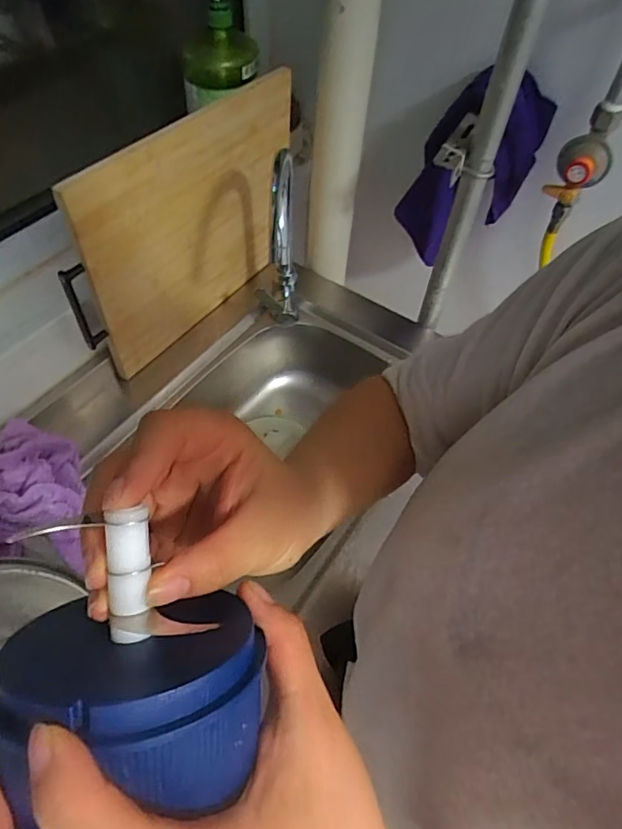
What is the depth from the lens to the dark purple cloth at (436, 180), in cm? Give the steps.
Opposite edges: (528, 71), (419, 257)
Real span across the line of sight ≈ 31.3 cm
Apparent span = √((528 − 419)² + (257 − 71)²) = 216 px
Focal length ≈ 520 px
Distance = focal length × real span / apparent span = 520 × 31.3 / 216 = 75.4 cm
